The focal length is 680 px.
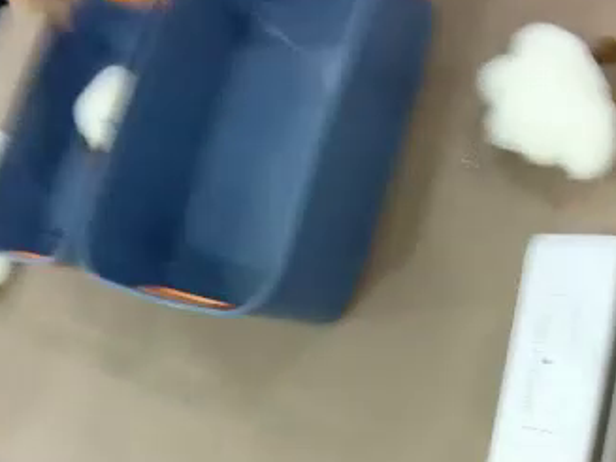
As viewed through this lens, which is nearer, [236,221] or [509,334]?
[509,334]

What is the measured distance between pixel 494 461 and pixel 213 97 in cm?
38.6

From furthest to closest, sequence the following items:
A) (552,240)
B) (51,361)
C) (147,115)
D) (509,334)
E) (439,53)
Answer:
(51,361) → (147,115) → (439,53) → (509,334) → (552,240)

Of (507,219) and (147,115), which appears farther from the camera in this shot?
(147,115)

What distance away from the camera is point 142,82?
51.7 cm

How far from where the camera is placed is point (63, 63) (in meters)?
0.679

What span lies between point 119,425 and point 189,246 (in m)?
0.167

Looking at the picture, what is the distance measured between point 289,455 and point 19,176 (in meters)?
0.408

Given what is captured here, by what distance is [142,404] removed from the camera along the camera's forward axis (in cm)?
55.1

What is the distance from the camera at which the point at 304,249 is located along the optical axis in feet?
1.289

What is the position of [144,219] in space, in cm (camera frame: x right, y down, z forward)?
(-13.1, -1.1, 53.6)

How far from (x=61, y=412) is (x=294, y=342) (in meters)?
0.285

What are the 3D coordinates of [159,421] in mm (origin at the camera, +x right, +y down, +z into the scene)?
(-124, 151, 535)

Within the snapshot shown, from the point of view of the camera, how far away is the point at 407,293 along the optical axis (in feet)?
1.431

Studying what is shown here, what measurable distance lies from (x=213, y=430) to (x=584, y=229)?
0.304 metres

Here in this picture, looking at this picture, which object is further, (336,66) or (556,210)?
(336,66)

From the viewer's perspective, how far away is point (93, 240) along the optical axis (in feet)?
1.641

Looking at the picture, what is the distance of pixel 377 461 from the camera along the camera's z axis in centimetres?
41.4

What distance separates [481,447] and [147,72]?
367 mm

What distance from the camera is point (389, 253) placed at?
452mm

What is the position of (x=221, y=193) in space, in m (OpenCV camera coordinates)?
(-0.070, -0.031, 0.551)

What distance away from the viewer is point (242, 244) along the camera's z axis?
0.523 metres

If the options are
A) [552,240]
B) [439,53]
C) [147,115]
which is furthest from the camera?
[147,115]
